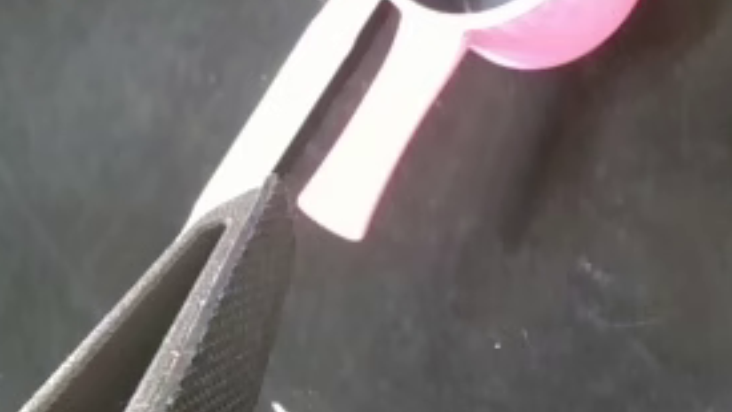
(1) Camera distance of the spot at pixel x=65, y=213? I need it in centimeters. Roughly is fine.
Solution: 44
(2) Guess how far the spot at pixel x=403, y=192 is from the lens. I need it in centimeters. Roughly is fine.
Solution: 34
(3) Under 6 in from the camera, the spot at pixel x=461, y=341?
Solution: no
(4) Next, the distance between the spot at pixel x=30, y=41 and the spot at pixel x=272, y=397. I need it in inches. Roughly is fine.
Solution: 9
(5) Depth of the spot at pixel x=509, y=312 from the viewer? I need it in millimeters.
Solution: 300
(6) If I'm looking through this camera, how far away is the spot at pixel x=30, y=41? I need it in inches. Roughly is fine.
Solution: 19
